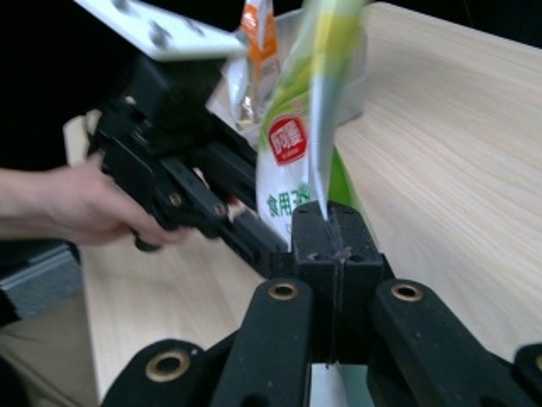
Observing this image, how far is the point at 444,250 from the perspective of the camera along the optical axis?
0.283 meters

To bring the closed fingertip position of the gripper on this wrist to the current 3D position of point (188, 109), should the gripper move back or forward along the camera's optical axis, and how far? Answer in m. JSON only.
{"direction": "forward", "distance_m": 0.101}

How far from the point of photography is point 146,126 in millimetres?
205

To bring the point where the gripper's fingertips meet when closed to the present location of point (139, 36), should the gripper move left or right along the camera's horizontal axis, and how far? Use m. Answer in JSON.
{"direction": "left", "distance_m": 0.076}

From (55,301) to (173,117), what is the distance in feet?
4.011

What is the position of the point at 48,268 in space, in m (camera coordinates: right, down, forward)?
(-0.768, 0.225, 1.297)

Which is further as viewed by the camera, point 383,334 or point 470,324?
point 470,324

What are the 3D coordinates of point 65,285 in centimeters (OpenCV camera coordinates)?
(-67.4, 27.0, 123.1)

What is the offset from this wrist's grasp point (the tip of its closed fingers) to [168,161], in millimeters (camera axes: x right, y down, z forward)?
(-69, -29, 90)

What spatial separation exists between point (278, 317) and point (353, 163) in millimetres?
332

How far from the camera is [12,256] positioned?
1.305 meters

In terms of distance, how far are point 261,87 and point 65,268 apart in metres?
1.176

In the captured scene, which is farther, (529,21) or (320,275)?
(529,21)

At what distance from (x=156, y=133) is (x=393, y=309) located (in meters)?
0.176

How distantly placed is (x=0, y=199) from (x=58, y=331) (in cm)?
19.6

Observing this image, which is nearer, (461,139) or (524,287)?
(524,287)

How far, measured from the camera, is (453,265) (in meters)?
0.272

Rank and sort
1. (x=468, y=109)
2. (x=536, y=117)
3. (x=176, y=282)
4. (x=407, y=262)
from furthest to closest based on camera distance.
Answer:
1. (x=468, y=109)
2. (x=536, y=117)
3. (x=176, y=282)
4. (x=407, y=262)

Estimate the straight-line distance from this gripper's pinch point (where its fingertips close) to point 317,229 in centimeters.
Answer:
2.2

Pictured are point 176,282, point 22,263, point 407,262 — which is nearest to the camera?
point 407,262

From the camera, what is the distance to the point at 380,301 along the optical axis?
0.222ft

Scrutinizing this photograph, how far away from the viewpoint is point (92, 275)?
0.343 m

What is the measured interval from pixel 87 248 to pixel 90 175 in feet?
0.499

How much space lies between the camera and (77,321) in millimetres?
405

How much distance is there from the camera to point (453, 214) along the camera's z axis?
12.05 inches

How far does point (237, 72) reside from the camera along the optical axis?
1.377 ft

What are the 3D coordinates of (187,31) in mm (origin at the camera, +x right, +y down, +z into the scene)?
(-45, -92, 199)
